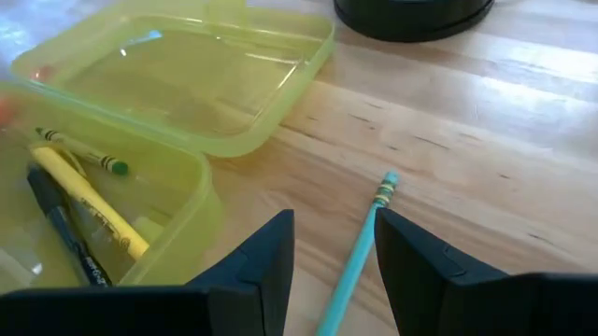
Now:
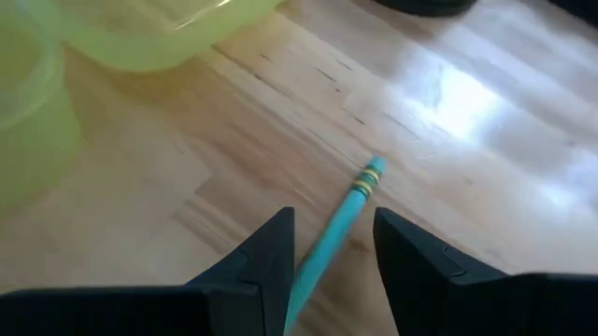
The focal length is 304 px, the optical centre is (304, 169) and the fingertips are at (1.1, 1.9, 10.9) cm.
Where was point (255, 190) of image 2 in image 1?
[321, 221]
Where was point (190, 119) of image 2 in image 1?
[270, 179]
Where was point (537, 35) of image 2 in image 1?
[564, 14]
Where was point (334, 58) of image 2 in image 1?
[365, 103]
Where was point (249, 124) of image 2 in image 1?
[309, 172]
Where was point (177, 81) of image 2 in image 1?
[258, 155]
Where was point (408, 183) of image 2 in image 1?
[443, 190]
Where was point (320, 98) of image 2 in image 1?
[358, 138]
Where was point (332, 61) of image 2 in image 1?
[364, 105]
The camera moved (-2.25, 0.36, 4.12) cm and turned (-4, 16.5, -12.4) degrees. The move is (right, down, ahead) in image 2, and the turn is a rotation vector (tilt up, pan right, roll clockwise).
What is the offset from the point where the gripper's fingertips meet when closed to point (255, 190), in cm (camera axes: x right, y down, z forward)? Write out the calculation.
In image 1: (321, 221)
Lens distortion: small
Without the rotation = (321, 221) rotated by (4, -16.5, 12.4) degrees = (223, 193)
Parallax in x = 223 - 255 = -32 px
Pixels from centre = 223 - 304 = -81 px
Depth = (focal length * move right - pixels from centre * move ahead) / parallax = (304 * (-2.25) - (-81) * 4.12) / (-32) = (-684 - (-333.72)) / (-32) = -350.28 / (-32) = 10.9 cm
Right of the camera = (x - centre x) * depth / focal length = (255 - 304) * 10.9 / 304 = -1.8 cm
Down from the camera = (y - centre y) * depth / focal length = (190 - 169) * 10.9 / 304 = 0.8 cm
From the fingertips = (right, down, depth) - fingertips = (-1.8, 0.8, 10.9) - (1.1, 1.9, 10.9) = (-2.9, -1.1, 0.0) cm
Is that point where the fingertips would close? maybe
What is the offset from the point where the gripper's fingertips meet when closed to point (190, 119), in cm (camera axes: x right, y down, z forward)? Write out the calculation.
In image 1: (270, 179)
Lens distortion: small
Without the rotation = (270, 179) rotated by (4, -16.5, 12.4) degrees = (177, 140)
Parallax in y = 140 - 119 = 21 px
Pixels from centre = 140 - 169 = -29 px
Depth = (focal length * move down - pixels from centre * move ahead) / parallax = (304 * 0.36 - (-29) * 4.12) / 21 = (109.44 - (-119.48)) / 21 = 228.92 / 21 = 10.9 cm
Right of the camera = (x - centre x) * depth / focal length = (190 - 304) * 10.9 / 304 = -4.1 cm
Down from the camera = (y - centre y) * depth / focal length = (119 - 169) * 10.9 / 304 = -1.8 cm
From the fingertips = (right, down, depth) - fingertips = (-4.1, -1.8, 10.9) - (1.1, 1.9, 10.9) = (-5.2, -3.7, 0.0) cm
Is that point where the fingertips would close? no
